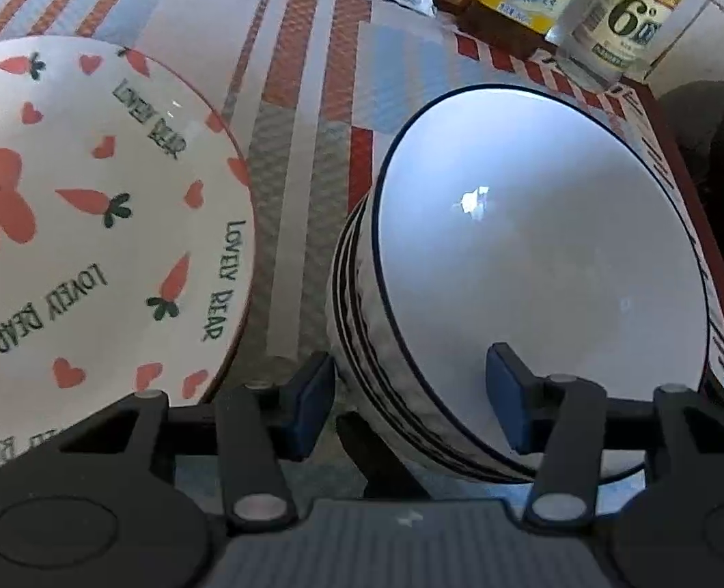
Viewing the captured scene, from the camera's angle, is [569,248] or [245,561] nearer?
[245,561]

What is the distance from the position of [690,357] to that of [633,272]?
3.8 cm

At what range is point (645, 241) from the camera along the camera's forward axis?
158 millimetres

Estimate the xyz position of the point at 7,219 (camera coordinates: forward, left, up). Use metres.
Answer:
(0.167, 0.144, 0.026)

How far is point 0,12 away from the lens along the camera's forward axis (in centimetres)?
23.3

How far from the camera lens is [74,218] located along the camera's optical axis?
0.583ft

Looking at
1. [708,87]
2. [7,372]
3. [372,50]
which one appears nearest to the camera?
[7,372]

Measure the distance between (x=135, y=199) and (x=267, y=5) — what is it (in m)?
0.203

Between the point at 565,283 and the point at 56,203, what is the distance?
7.90 inches

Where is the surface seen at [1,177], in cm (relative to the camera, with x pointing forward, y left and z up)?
(17.2, 15.5, 4.4)

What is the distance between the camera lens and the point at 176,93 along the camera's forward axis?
19.2cm

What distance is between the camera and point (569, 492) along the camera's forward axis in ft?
0.208

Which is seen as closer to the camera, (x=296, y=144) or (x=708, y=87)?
(x=296, y=144)

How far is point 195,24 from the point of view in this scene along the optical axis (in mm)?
280

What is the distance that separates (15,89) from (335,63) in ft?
0.651

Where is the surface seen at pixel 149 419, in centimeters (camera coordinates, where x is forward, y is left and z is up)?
(8.7, 4.0, -2.4)

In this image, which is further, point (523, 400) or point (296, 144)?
point (296, 144)

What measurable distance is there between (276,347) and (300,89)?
0.160 meters

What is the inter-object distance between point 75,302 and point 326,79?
0.669 ft

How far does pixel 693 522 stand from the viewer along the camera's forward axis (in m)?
0.051

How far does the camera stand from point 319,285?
9.04 inches

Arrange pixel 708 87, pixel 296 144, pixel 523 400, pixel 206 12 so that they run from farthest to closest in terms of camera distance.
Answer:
pixel 708 87 → pixel 206 12 → pixel 296 144 → pixel 523 400
